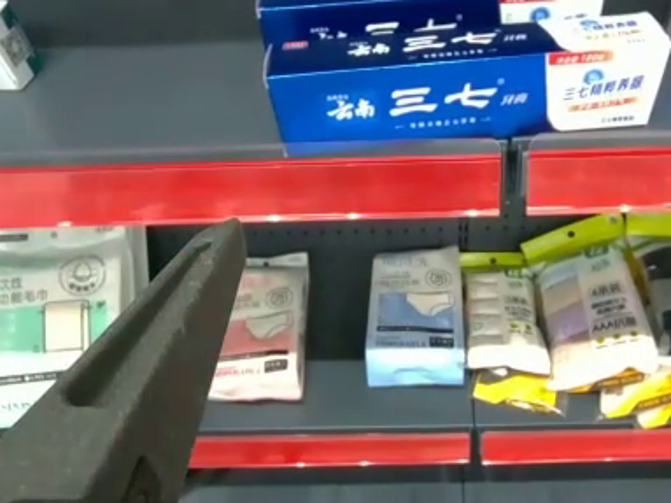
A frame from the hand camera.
The shelf seen at 211,193 appears at a camera distance of 13.9 inches.
From where the picture was taken, the point at 307,474 is about 38.9 inches away.
The depth of the point at 477,167 is 12.6 inches.
In this photo, of the point at 272,284 and the point at 631,391, the more distant one is the point at 272,284.
